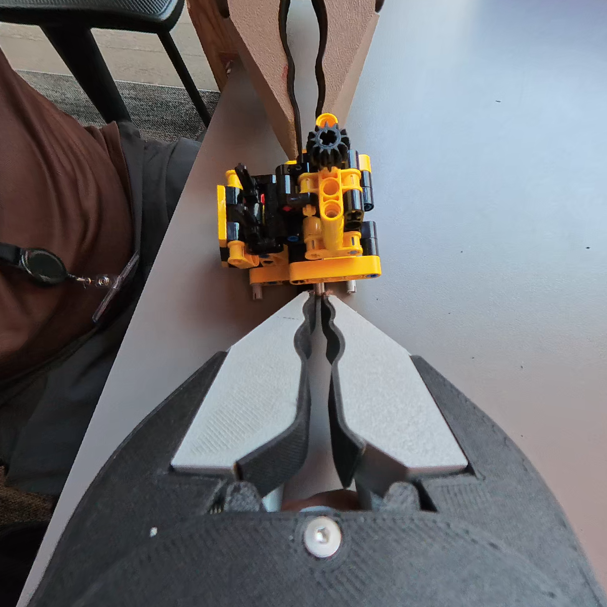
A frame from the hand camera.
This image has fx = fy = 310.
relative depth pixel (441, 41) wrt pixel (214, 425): 5.2 inches.
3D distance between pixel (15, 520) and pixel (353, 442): 45.2 inches.
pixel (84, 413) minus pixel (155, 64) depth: -40.3 inches.
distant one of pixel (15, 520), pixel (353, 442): Pixel (15, 520).
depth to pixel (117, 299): 13.4 inches.
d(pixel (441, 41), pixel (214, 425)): 10.3 inches.
